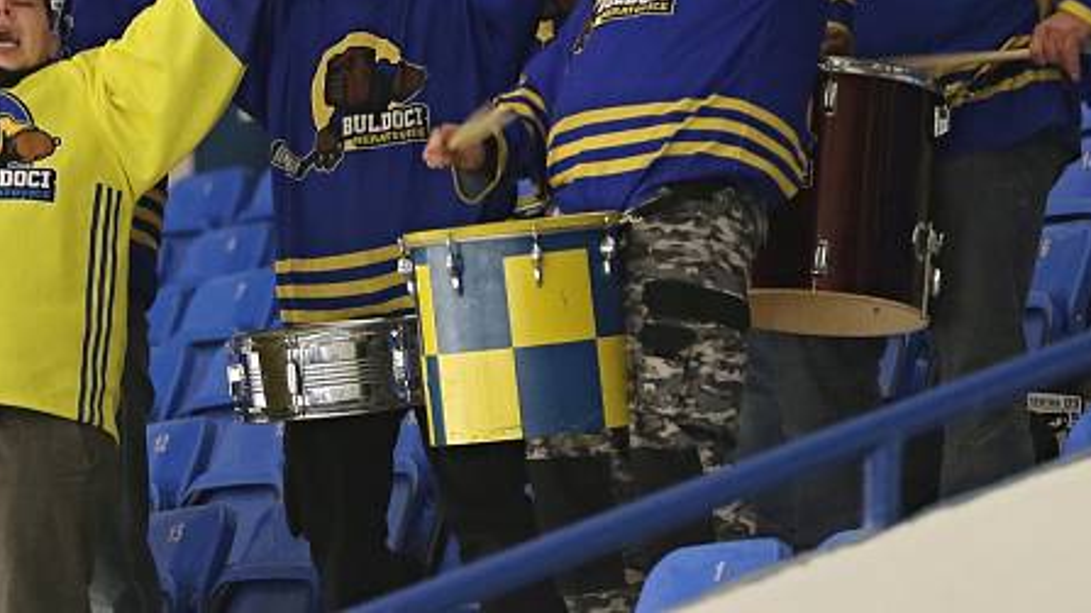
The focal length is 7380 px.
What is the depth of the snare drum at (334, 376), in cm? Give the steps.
Edge pixels: (227, 379), (418, 362)
True span ≈ 33.1 cm
Span in the image = √((418 − 227)² + (379 − 362)²) = 192 px
Distance from the camera = focal length × true span / span in the image = 7380 × 33.1 / 192 = 1272.3 cm
